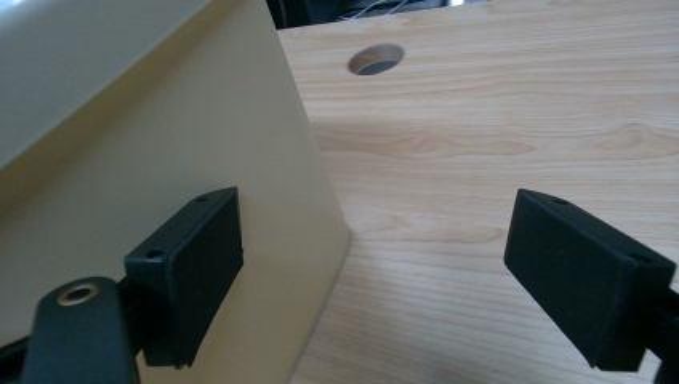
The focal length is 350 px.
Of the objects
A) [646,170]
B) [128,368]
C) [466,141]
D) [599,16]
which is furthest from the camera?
[599,16]

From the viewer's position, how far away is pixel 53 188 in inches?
2.45

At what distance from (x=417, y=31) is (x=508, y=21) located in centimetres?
7.5

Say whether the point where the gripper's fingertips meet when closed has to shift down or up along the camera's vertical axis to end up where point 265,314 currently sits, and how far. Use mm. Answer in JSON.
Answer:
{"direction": "down", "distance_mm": 35}

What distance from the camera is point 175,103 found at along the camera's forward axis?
82 mm

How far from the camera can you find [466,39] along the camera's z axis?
11.01 inches

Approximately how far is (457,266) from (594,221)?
0.086 meters

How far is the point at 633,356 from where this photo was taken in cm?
6.6

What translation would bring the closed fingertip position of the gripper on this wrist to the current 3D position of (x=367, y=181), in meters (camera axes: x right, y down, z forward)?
(0.008, -0.013, 0.096)

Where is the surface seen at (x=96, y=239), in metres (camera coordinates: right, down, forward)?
(-0.049, 0.010, 0.069)

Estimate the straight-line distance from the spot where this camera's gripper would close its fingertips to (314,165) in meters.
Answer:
0.045

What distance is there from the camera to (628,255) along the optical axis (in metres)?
0.063

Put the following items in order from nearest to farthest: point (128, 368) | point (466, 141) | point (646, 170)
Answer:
point (128, 368)
point (646, 170)
point (466, 141)

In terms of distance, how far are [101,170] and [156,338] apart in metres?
0.035

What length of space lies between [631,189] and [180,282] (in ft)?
0.621

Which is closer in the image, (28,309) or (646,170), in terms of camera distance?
(28,309)

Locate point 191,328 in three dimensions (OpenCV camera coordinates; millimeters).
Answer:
(-30, 28, 70)

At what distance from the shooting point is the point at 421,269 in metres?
0.161

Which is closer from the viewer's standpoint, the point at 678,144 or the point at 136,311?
the point at 136,311

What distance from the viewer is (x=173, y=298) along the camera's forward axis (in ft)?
0.209

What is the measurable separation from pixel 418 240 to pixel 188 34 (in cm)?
13.2

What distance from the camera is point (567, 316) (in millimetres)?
76

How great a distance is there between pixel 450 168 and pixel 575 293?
12.8 cm

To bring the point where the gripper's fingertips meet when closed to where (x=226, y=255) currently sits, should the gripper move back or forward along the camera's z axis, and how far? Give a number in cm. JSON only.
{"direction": "back", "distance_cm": 2.7}

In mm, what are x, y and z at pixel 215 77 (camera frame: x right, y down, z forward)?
(-32, -30, 91)

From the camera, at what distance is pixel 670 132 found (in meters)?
0.172

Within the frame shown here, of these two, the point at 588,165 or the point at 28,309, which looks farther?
the point at 588,165
